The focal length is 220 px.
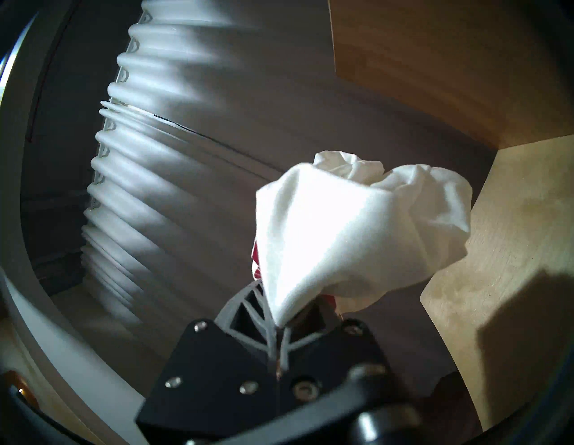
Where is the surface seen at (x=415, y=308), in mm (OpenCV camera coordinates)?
(636, 418, 973)

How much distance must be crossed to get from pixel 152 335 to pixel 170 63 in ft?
6.39

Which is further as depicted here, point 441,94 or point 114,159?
point 114,159

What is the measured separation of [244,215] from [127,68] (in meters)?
1.41

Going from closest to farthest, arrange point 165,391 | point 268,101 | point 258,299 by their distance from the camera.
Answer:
1. point 165,391
2. point 258,299
3. point 268,101

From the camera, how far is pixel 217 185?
3.900 feet

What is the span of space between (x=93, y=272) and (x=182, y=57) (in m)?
1.91

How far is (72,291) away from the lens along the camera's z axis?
1734mm

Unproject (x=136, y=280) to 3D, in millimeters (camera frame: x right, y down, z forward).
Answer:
(-1102, 449, 1526)

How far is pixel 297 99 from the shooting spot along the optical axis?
1.03 meters

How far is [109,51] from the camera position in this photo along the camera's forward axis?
4.310 feet

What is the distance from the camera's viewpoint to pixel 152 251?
1.42m

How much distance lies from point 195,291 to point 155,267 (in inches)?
14.27

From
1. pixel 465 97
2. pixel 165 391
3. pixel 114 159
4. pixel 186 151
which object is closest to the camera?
pixel 165 391

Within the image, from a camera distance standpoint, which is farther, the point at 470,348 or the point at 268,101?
the point at 268,101

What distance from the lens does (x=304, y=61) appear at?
993 millimetres

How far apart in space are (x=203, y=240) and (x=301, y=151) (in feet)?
2.47

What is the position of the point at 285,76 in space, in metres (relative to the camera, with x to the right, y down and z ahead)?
(0.014, -0.722, 1.029)

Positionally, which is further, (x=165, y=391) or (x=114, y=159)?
(x=114, y=159)

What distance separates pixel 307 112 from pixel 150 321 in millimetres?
1795

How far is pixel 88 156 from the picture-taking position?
1.53 m

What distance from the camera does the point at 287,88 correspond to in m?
1.03

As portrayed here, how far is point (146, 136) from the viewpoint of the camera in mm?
1288
